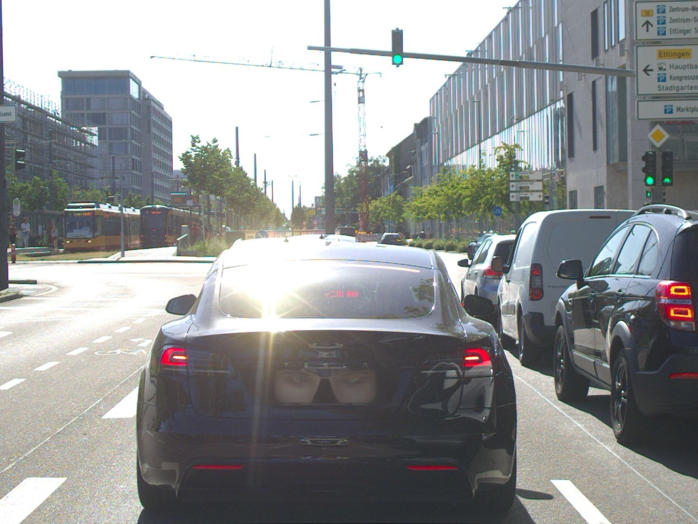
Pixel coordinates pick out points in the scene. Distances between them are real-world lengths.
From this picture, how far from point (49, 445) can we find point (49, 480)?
1.53 meters

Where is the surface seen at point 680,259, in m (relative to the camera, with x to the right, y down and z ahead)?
(2.22, -0.02, 10.01)

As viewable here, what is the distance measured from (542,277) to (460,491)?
32.0 ft

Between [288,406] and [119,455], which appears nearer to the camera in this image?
[288,406]

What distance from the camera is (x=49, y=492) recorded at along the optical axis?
28.7 feet

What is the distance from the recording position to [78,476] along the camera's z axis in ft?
30.4

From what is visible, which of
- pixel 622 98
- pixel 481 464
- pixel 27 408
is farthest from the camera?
pixel 622 98

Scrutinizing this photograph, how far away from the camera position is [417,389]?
7129 mm

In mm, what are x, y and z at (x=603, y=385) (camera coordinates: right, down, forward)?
(2233, 1079, 13139)

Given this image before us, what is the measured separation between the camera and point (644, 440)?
1064 centimetres

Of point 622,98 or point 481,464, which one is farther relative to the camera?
point 622,98

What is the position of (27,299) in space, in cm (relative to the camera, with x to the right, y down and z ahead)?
(-645, 75, 3000)

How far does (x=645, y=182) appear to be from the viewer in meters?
69.1

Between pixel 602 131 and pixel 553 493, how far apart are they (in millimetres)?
72304

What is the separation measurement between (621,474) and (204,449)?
3497mm

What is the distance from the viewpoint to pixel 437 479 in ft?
23.3

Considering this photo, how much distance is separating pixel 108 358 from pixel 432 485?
10.9 metres

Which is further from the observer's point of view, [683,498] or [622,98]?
[622,98]

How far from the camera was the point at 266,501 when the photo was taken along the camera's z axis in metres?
7.20

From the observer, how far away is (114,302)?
29.4 m

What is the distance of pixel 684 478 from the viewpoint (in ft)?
30.9

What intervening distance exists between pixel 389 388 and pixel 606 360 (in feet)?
17.0

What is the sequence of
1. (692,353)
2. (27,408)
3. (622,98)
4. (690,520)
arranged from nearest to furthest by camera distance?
(690,520), (692,353), (27,408), (622,98)
